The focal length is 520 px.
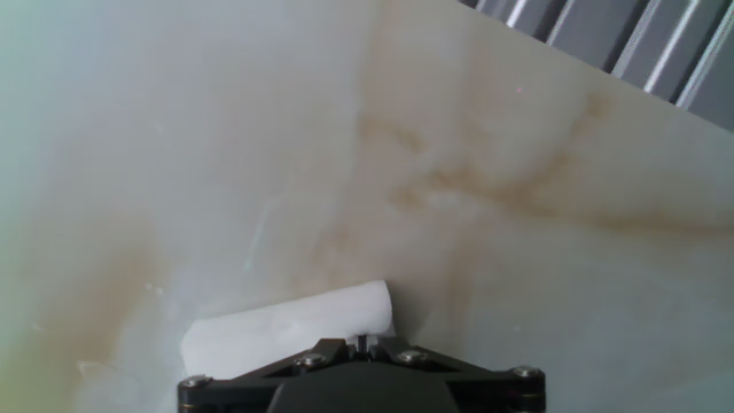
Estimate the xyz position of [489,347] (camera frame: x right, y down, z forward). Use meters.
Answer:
(0.064, 0.078, 0.280)

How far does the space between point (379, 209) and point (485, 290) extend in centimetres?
7.2

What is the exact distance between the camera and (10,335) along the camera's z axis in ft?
0.863

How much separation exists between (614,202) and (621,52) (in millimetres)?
76

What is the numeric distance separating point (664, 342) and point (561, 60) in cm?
16.4

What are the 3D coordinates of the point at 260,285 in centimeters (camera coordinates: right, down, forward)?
(-5.7, 4.3, 26.7)

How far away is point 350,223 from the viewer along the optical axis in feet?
0.872

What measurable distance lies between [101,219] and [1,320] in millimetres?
74

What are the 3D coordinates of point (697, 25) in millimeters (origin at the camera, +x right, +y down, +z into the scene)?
(166, -89, 263)

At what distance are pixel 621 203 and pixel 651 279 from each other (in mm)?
46

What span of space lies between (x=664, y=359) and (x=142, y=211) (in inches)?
11.36

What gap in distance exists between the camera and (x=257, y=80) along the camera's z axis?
0.833ft

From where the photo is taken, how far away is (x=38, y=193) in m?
0.255

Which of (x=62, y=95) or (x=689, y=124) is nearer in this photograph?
(x=62, y=95)

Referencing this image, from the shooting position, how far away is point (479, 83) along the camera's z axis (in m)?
0.260

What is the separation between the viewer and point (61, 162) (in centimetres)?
25.3

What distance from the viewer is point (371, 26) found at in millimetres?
253

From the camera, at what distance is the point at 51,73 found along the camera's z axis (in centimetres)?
24.8

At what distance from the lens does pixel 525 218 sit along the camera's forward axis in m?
0.271
